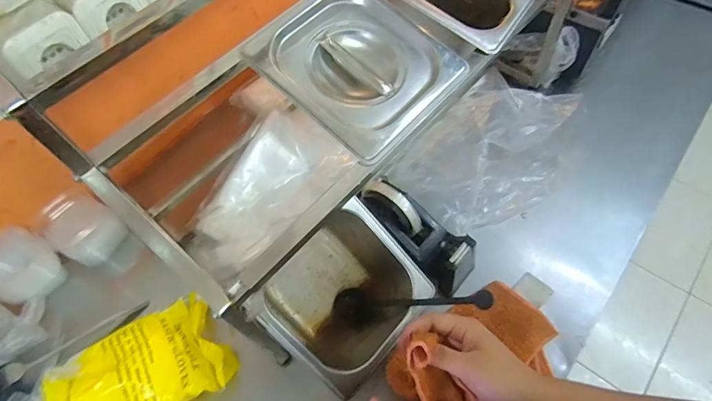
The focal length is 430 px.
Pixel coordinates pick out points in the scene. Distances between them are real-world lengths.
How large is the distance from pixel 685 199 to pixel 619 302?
497 mm

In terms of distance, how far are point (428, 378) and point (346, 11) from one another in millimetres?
373

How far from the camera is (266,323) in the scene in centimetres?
43.0

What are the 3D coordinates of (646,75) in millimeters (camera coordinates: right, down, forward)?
(490, -210, 726)

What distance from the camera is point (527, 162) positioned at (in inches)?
25.62

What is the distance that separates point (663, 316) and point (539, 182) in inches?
41.84

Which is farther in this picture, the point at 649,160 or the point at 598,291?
the point at 649,160

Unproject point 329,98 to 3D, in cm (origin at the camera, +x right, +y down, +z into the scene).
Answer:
(-2.6, -10.0, 42.4)

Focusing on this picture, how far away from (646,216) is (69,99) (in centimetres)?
78.9

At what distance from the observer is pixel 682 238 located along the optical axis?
150.1cm

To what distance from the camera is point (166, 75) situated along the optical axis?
65.3 centimetres

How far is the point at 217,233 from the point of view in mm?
608

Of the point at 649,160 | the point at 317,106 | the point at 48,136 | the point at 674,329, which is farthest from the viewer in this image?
the point at 674,329

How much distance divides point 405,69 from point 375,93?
0.04 meters

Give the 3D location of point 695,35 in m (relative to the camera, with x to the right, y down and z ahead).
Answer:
(0.592, -0.287, 0.751)

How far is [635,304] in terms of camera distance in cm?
137.4

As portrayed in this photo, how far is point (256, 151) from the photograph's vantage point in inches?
25.17

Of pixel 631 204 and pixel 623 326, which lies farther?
pixel 623 326

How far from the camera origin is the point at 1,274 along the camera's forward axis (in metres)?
0.56

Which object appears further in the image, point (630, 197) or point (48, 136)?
point (630, 197)

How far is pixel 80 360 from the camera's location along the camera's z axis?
1.701ft

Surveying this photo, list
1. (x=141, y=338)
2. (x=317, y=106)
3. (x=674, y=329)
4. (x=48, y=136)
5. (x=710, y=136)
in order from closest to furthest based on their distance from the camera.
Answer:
(x=317, y=106), (x=48, y=136), (x=141, y=338), (x=674, y=329), (x=710, y=136)

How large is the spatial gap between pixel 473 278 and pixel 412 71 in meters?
0.28
